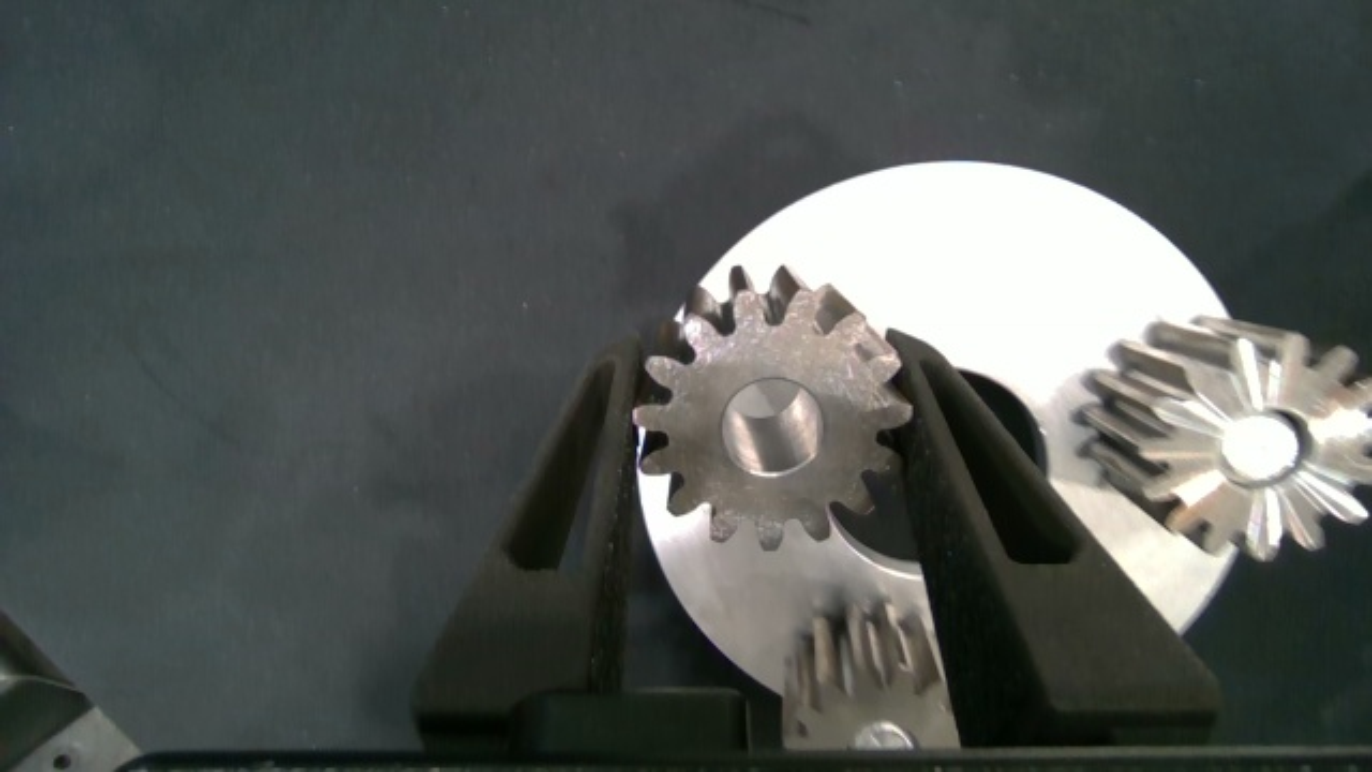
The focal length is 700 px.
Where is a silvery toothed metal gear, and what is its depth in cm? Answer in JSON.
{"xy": [1231, 421], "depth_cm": 12.2}
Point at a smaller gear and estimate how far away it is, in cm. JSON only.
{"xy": [865, 700], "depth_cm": 14.6}
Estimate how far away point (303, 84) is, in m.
0.168
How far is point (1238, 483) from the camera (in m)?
0.123
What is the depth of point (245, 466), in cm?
19.3
